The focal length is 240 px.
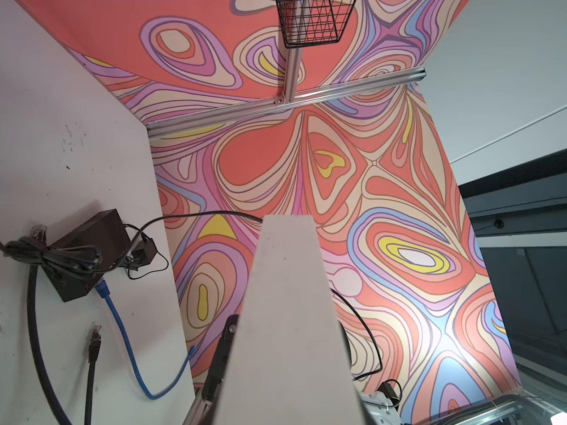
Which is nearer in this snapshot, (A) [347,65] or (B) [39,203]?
(B) [39,203]

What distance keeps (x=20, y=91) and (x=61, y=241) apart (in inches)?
7.60

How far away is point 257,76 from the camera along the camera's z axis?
678mm

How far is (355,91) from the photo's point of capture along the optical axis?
32.25 inches

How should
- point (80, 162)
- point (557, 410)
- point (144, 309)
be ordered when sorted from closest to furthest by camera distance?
point (80, 162), point (144, 309), point (557, 410)

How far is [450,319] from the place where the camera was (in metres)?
0.74

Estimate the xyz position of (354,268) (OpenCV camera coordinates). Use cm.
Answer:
(22.3, 16.2, 74.1)

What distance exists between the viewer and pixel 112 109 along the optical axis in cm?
53.2

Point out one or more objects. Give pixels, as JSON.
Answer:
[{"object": "white ceiling", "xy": [532, 73]}]

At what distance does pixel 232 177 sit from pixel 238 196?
0.06 m

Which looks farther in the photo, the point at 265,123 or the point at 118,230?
the point at 265,123

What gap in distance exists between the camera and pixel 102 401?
332 millimetres

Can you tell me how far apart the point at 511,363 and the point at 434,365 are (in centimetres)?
24.4

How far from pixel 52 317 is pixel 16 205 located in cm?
12.9

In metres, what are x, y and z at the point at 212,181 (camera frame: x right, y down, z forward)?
(-0.224, -0.094, 0.758)

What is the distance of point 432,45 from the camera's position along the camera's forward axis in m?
0.75

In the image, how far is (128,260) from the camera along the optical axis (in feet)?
1.48

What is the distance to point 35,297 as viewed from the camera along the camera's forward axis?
273mm
